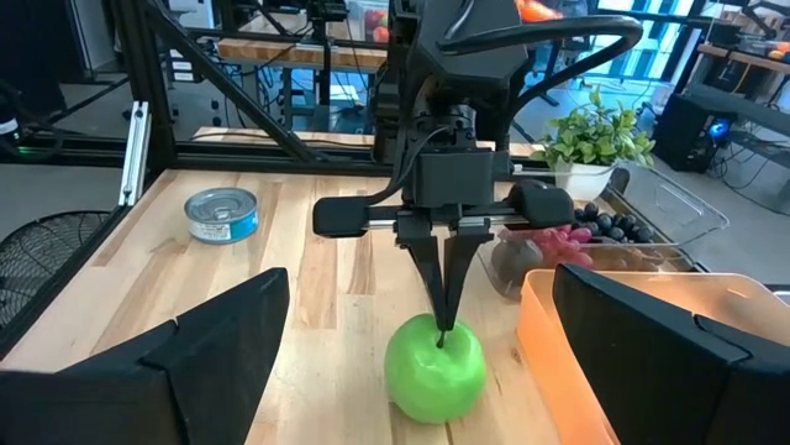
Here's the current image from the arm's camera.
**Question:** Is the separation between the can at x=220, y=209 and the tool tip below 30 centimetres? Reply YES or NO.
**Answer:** NO

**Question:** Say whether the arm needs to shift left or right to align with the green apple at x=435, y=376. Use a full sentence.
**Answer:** To grasp the green apple at x=435, y=376, the jaws have to slide right.

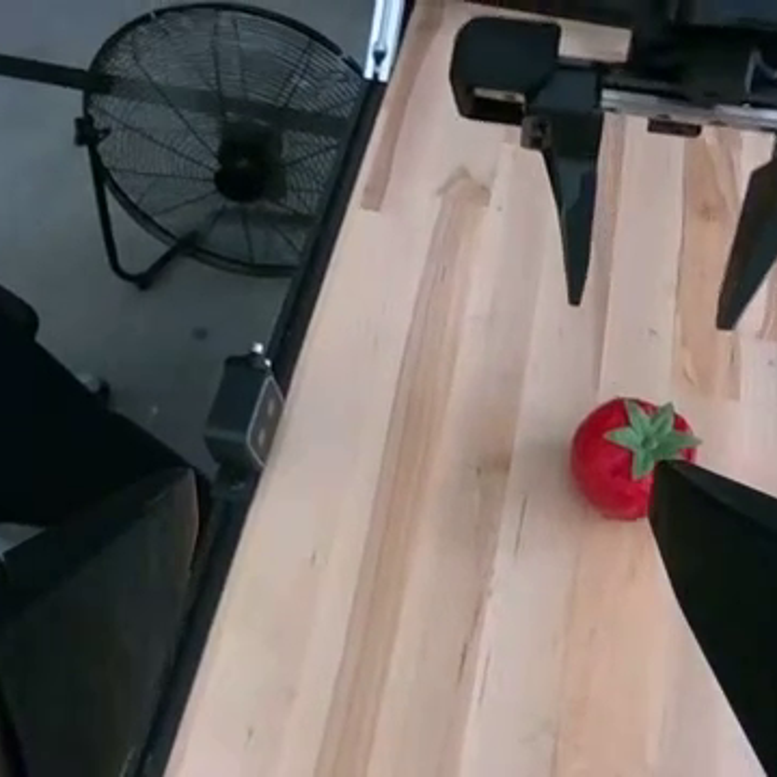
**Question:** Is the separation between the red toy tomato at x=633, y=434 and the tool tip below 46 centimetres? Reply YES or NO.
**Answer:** YES

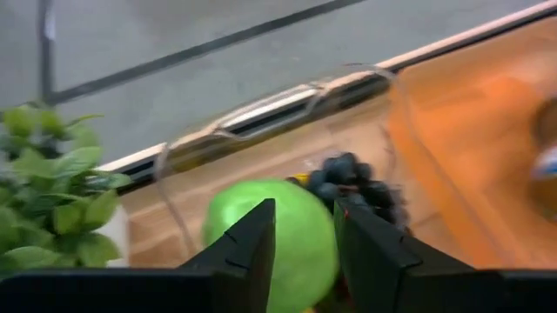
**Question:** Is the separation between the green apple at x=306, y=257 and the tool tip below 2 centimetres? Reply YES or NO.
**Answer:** NO

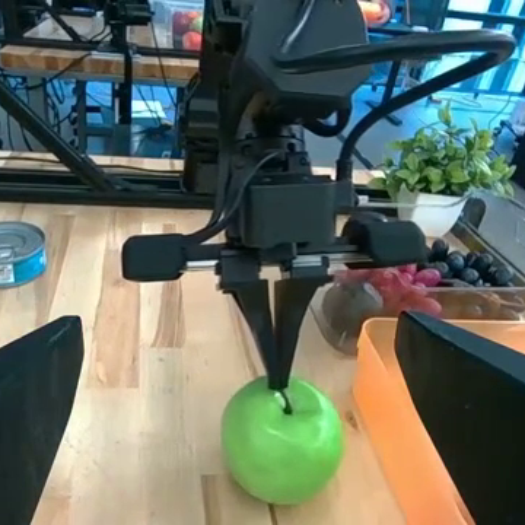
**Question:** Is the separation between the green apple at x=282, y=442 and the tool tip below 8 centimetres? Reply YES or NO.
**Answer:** NO

